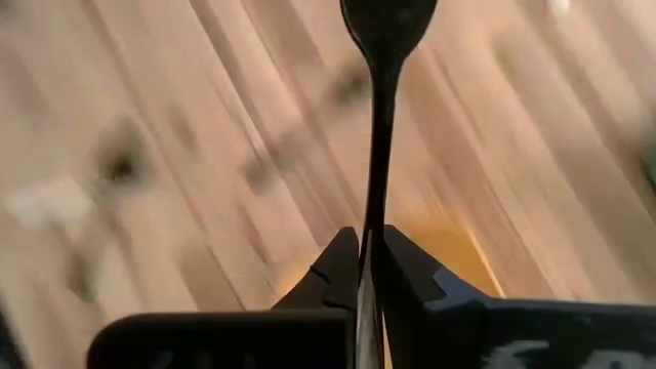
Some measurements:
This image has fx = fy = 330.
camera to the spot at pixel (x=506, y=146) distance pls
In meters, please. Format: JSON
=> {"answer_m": 0.297}
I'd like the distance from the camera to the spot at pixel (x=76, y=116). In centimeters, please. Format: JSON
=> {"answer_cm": 33.7}
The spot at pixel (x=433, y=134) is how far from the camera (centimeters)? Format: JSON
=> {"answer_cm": 30.3}
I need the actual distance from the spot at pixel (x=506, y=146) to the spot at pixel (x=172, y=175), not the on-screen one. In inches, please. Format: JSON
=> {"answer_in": 12.4}
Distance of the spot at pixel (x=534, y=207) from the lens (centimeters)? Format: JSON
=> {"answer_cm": 29.2}
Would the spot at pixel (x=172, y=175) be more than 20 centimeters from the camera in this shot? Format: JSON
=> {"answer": true}
